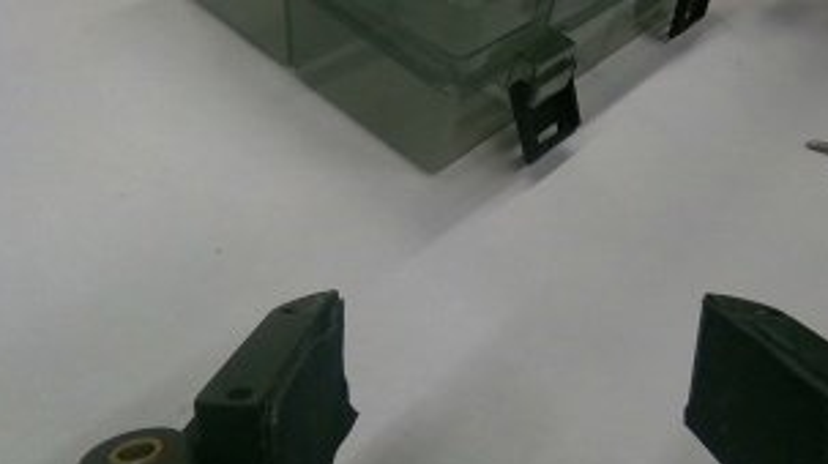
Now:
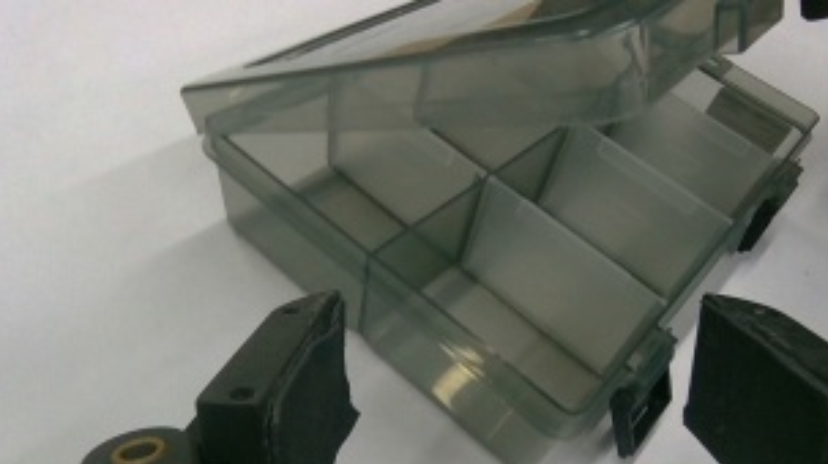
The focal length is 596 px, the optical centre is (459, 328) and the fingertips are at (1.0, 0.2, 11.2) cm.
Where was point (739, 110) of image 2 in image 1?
out of view
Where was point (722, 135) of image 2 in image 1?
out of view
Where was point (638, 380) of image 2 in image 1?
[537, 78]
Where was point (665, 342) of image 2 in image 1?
[562, 46]
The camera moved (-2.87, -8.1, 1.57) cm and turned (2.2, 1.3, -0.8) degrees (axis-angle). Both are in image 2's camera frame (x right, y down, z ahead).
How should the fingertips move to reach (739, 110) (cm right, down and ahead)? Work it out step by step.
In image 1: out of view, so can't triangulate
Estimated depth ≈ 25.4 cm
Right of the camera = (x - centre x) · depth / focal length = (739 - 459) · 25.4 / 596 = 11.9 cm
Down from the camera = (y - centre y) · depth / focal length = (110 - 328) · 25.4 / 596 = -9.3 cm
From the fingertips = (right, down, depth) - fingertips = (11.9, -9.3, 25.4) - (1.0, 0.2, 11.2) = (10.9, -9.5, 14.2) cm
Is that point where the fingertips would close? no
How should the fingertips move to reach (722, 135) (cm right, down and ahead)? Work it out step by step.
In image 1: out of view, so can't triangulate
Estimated depth ≈ 22.0 cm
Right of the camera = (x - centre x) · depth / focal length = (722 - 459) · 22.0 / 596 = 9.7 cm
Down from the camera = (y - centre y) · depth / focal length = (135 - 328) · 22.0 / 596 = -7.1 cm
From the fingertips = (right, down, depth) - fingertips = (9.7, -7.1, 22.0) - (1.0, 0.2, 11.2) = (8.7, -7.3, 10.8) cm
Is that point where the fingertips would close? no
